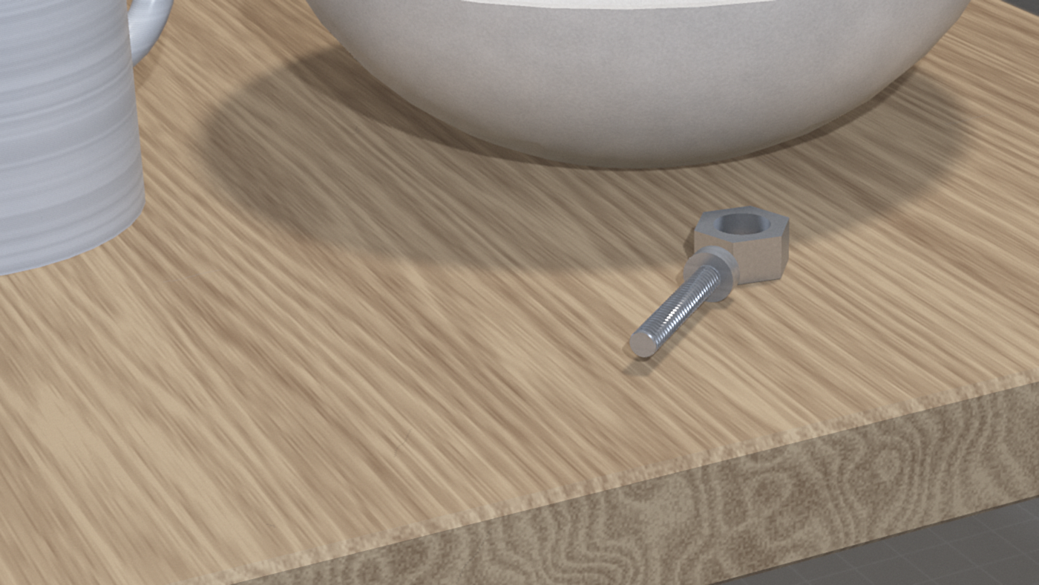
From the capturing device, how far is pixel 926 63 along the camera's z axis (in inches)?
27.11

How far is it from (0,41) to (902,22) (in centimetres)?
20.2

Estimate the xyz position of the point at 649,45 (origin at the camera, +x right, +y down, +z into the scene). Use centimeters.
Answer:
(2.9, -5.4, 55.9)

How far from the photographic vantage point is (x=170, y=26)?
74.1 cm

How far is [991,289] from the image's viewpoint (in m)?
0.548

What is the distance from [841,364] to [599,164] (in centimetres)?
12.1

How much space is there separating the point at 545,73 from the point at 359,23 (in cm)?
5.0

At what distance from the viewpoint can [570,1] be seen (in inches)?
27.88

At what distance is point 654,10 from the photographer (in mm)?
553

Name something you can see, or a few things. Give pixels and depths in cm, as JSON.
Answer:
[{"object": "nut", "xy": [747, 240], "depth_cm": 55.1}]

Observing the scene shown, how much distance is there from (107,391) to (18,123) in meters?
0.079

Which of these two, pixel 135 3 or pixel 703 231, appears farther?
pixel 135 3

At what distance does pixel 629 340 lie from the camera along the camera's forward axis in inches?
20.26

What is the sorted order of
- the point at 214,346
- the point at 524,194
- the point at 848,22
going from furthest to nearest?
1. the point at 524,194
2. the point at 848,22
3. the point at 214,346

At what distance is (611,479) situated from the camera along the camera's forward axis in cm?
47.5

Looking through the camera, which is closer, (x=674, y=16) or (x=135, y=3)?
(x=674, y=16)

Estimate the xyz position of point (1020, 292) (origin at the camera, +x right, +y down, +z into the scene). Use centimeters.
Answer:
(10.7, 0.0, 54.6)

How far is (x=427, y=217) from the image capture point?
59.7 cm
